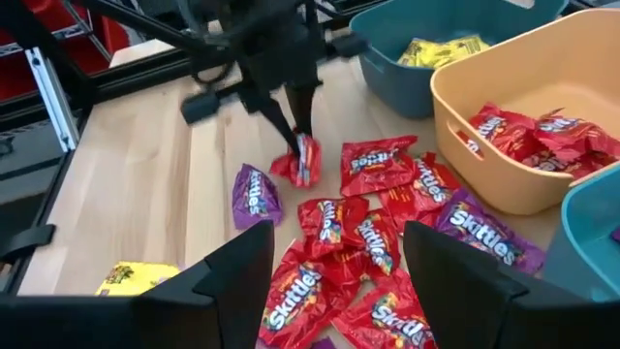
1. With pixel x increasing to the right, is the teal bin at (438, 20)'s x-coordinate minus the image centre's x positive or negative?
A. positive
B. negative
A
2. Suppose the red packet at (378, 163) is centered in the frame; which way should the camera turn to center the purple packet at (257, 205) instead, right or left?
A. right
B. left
B
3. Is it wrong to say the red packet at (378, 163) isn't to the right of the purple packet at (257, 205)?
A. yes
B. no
A
